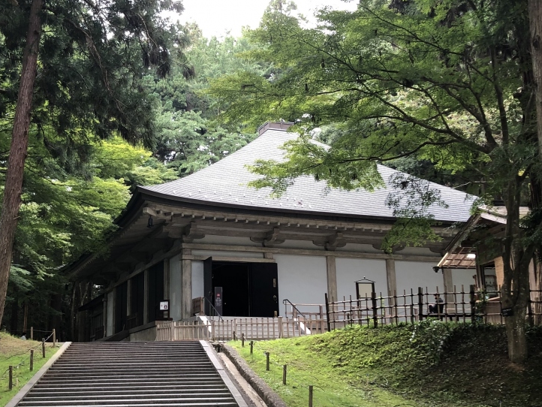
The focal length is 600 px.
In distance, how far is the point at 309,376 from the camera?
11.7m

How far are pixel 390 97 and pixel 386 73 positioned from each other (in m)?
2.35

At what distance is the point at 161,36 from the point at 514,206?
9.84 m

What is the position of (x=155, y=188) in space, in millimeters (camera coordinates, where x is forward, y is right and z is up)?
(16780, -3324, 418)

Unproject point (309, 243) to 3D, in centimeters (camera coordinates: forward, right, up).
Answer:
(1982, 123, -132)

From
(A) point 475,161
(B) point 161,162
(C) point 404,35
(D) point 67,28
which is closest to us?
(C) point 404,35

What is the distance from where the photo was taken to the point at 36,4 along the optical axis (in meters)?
14.1

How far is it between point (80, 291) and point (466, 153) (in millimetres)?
32034

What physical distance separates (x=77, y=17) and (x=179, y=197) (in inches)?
216

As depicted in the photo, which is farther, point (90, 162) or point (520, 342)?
point (90, 162)

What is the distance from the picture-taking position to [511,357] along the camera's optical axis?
10525 millimetres

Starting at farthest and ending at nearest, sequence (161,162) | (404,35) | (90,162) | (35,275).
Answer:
(161,162) → (35,275) → (90,162) → (404,35)

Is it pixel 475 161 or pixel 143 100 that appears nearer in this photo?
pixel 475 161

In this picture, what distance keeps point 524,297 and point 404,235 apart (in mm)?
2497

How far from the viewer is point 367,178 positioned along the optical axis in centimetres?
1223

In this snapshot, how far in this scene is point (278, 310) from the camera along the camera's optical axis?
1862cm

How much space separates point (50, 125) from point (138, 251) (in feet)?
17.8

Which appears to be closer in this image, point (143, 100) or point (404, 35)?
point (404, 35)

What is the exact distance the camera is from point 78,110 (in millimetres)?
16392

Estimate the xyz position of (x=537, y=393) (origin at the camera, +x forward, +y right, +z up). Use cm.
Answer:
(959, 405, -292)

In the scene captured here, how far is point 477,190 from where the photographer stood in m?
11.5

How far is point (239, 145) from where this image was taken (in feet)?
116

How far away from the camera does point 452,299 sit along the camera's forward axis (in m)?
21.8
